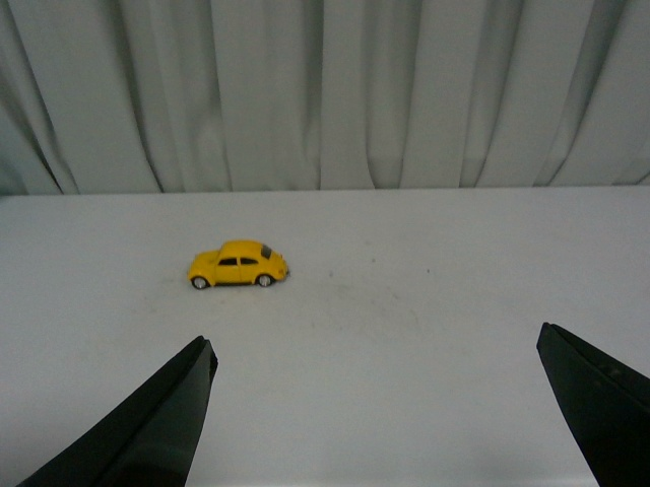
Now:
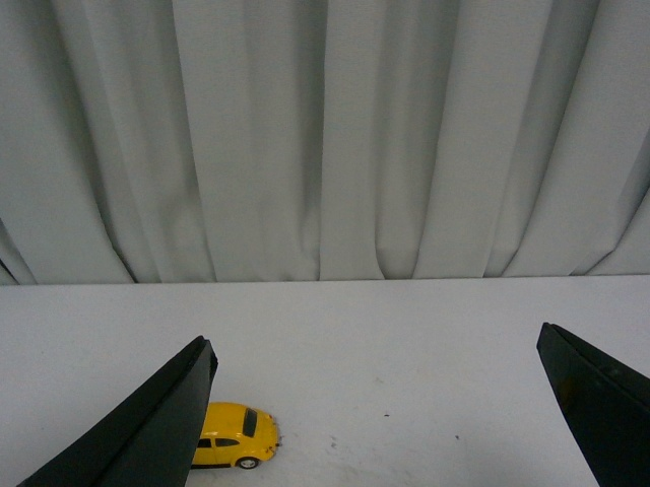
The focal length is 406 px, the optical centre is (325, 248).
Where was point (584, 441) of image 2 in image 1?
on the gripper
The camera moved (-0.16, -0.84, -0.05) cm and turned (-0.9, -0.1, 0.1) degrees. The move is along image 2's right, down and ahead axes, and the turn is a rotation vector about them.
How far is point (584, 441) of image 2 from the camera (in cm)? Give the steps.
In image 1: it moves with the camera, so can't triangulate
Estimated depth ≈ 8.2 cm
